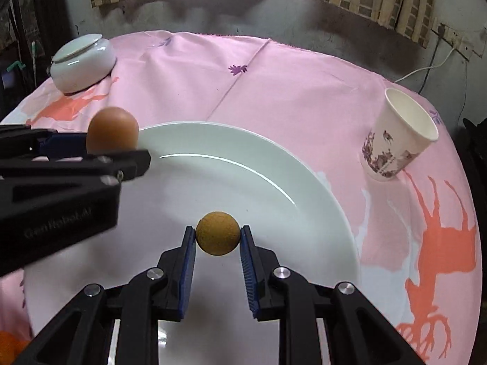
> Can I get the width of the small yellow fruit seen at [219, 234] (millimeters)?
About 23 millimeters.
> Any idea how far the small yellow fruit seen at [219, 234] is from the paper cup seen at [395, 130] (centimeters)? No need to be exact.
About 18 centimeters.
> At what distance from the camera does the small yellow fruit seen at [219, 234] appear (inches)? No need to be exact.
About 4 inches.
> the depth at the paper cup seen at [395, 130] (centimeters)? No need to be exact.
About 14 centimeters.
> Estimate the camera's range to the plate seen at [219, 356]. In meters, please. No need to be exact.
About 0.11 meters.
